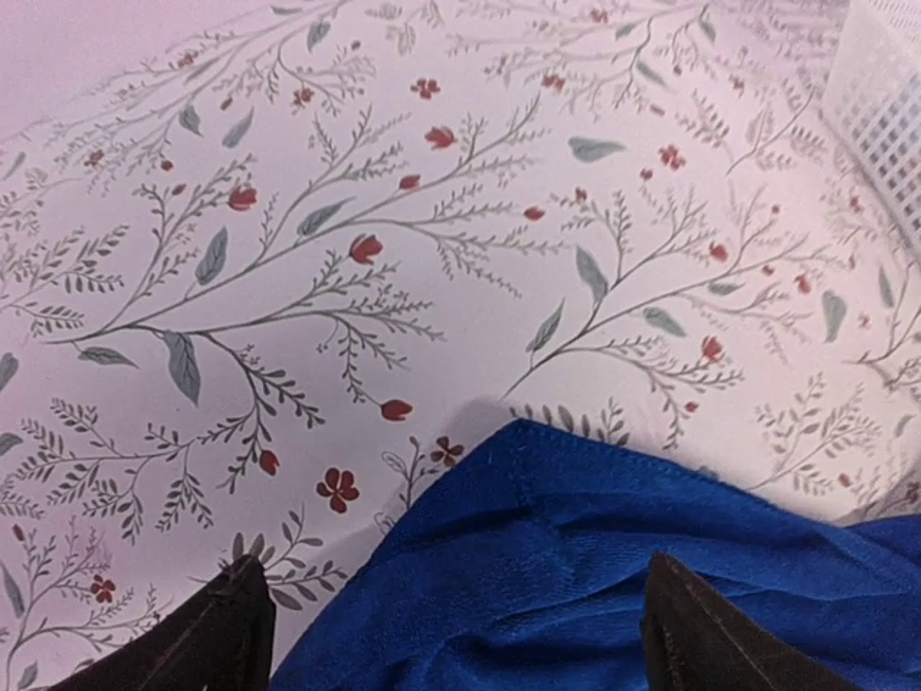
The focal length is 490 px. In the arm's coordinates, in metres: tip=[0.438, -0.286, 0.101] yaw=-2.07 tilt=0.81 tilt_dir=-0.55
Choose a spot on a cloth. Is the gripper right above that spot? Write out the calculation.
Cloth: pixel (507, 582)
Going straight down, the gripper lands at: (449, 559)
Error right in the image ≈ 0.020 m
Error up in the image ≈ -0.008 m
Image right, in the arm's axes = (cos(yaw), sin(yaw)) = (cos(-2.07), sin(-2.07)) = (-0.479, -0.878)
Image up, in the arm's axes = (-sin(yaw), cos(yaw)) = (0.878, -0.479)
Move = error right × image right + error up × image up = 0.020 × (-0.479, -0.878) + (-0.008) × (0.878, -0.479) = (-0.017, -0.014) m
Target = tip + move = (0.438, -0.286) + (-0.017, -0.014) = (0.421, -0.300) m
Distance to move = √((-0.017)² + (-0.014)²) = 0.022 m
Lined up (within 0.02 m)? 0.022 ≥ 0.02, so no
